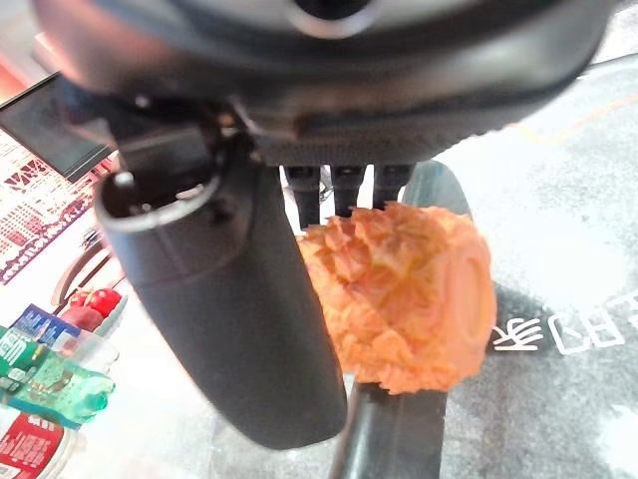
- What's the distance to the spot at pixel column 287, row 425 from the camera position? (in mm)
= 74
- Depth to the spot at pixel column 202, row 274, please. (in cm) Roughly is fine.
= 5
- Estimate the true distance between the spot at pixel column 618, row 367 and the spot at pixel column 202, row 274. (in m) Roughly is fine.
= 0.12
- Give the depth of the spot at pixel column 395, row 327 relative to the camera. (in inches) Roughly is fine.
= 4
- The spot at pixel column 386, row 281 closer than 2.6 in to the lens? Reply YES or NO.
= NO.
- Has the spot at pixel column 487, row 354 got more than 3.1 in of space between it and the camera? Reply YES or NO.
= YES.
